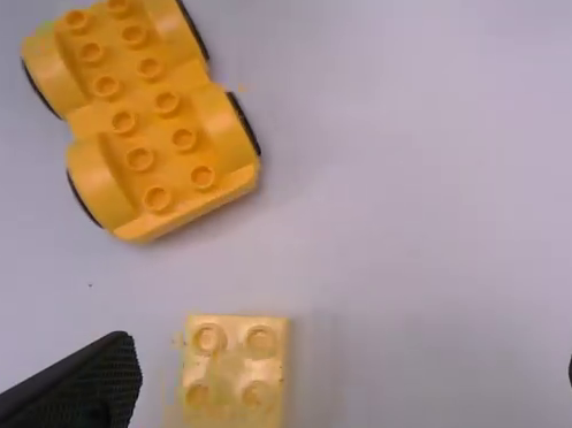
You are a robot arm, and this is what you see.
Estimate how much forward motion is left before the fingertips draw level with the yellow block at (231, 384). Looks like 2.4 cm.
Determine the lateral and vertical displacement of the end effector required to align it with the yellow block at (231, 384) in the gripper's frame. You'd move 3.6 cm to the left and 3.8 cm down.
